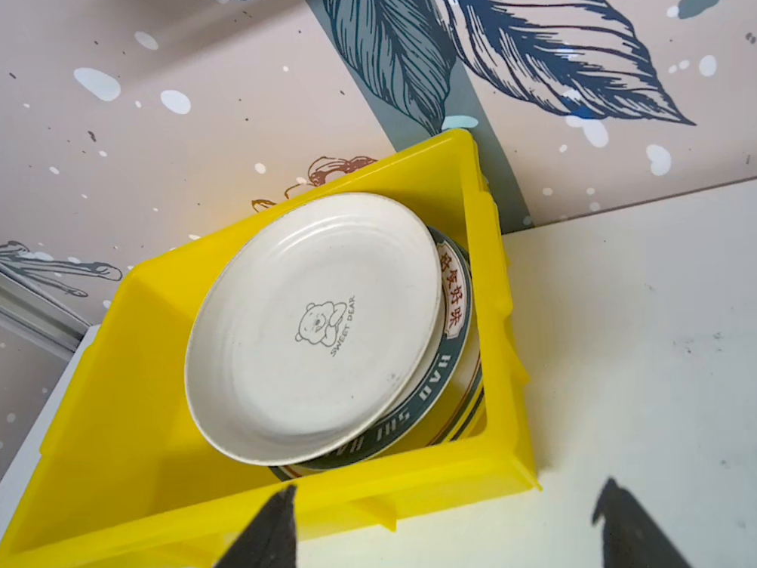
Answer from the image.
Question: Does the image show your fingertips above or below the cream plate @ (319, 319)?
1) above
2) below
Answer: 2) below

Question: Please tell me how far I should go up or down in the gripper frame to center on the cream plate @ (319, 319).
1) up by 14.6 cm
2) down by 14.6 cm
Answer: 2) down by 14.6 cm

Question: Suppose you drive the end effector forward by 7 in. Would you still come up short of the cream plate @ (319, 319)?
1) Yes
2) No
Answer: 1) Yes

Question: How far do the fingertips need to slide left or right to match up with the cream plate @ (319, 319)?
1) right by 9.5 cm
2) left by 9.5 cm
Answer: 2) left by 9.5 cm

